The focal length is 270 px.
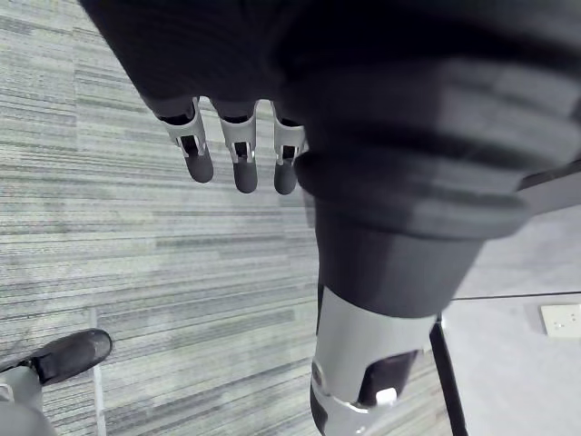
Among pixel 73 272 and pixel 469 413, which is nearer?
pixel 73 272

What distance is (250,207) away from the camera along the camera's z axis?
761mm

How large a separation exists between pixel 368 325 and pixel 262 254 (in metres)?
0.688

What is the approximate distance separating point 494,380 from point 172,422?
37.47 inches

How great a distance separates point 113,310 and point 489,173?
65.6 centimetres

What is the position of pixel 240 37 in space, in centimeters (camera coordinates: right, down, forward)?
(-1.3, -4.4, 6.3)

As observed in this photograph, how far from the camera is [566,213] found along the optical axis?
0.723 meters

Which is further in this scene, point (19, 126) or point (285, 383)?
point (285, 383)

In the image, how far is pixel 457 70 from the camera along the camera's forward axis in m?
0.045

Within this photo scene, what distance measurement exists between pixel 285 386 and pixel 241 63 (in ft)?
2.508

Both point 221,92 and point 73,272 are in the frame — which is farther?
point 73,272

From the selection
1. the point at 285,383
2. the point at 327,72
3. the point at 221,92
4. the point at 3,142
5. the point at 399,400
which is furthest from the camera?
the point at 399,400

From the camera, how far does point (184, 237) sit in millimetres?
647

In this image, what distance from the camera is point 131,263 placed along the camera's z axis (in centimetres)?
57.7

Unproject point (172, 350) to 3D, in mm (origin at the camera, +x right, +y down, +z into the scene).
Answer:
(-263, 262, 580)

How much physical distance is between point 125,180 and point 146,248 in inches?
6.28

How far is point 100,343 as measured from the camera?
0.513 metres

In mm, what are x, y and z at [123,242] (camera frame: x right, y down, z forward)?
(-365, 33, 579)

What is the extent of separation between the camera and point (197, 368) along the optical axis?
59.7 cm

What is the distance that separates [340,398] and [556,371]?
1036mm

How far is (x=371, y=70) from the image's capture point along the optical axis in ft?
0.157

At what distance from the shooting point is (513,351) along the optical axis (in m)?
0.833

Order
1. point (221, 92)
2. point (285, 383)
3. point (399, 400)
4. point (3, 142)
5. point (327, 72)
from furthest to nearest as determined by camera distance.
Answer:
point (399, 400) > point (285, 383) > point (3, 142) > point (221, 92) > point (327, 72)
